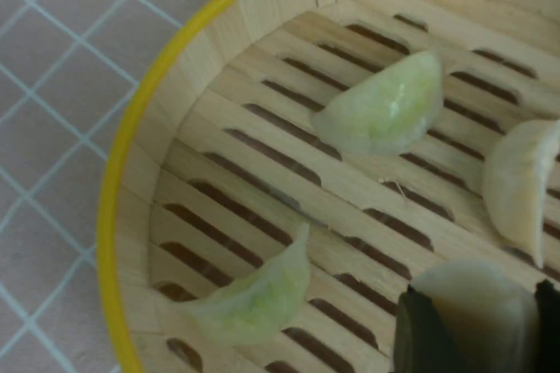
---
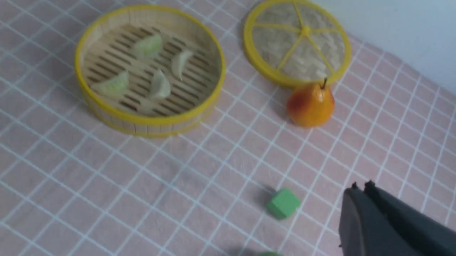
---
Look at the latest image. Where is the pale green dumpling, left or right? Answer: left
